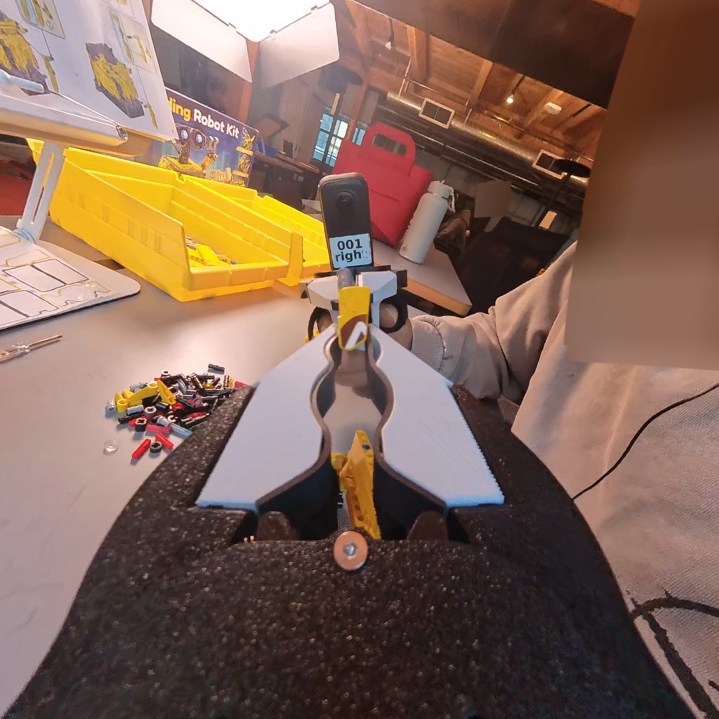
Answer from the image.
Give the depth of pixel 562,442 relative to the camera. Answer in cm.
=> 28.5 centimetres
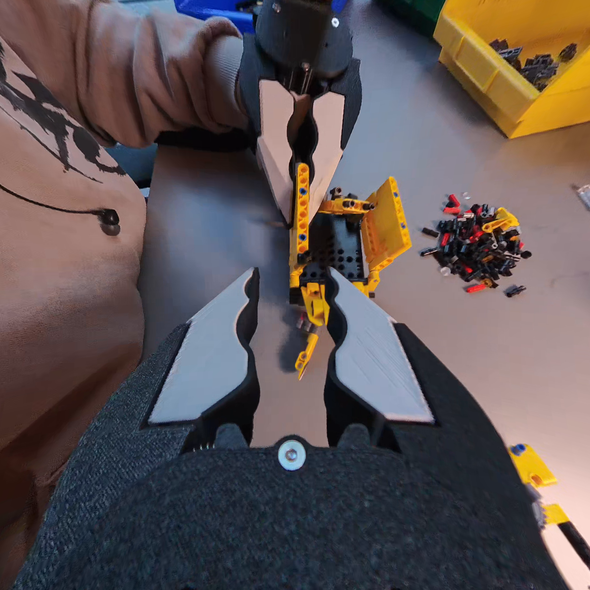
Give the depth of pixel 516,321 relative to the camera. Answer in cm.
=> 22.0 centimetres
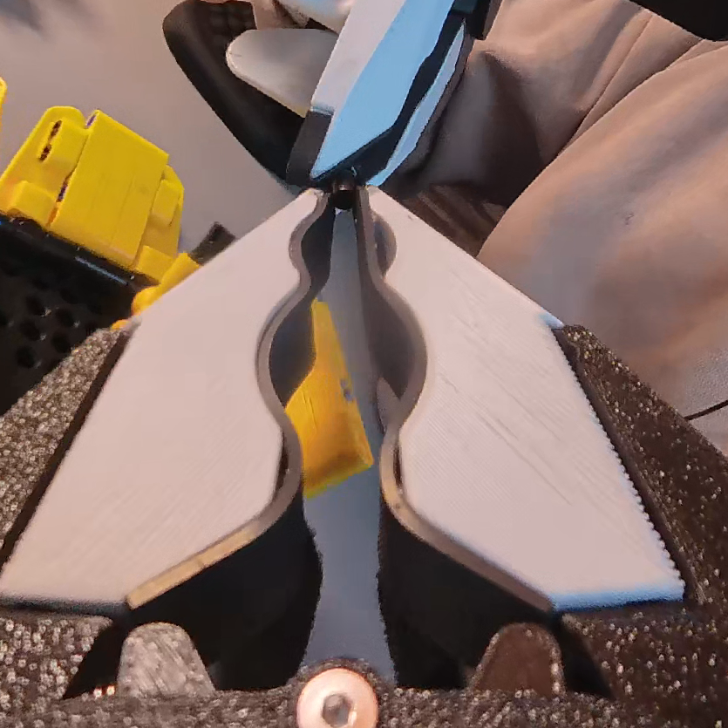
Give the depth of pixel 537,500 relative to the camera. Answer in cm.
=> 7.6 centimetres
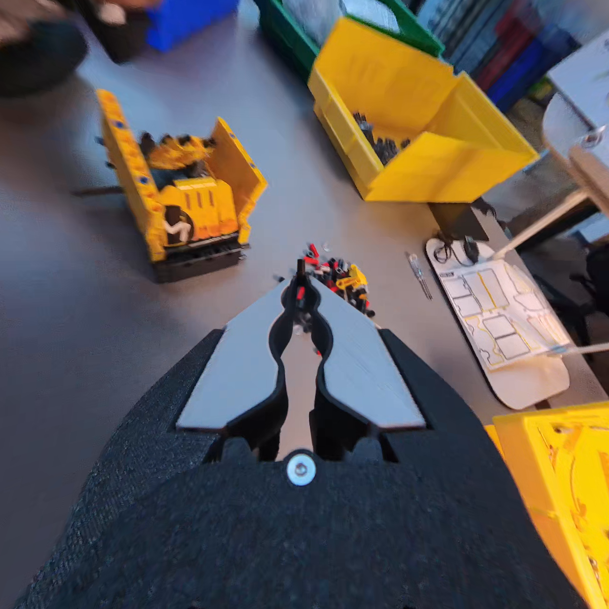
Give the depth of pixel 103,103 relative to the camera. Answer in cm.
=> 13.4 centimetres
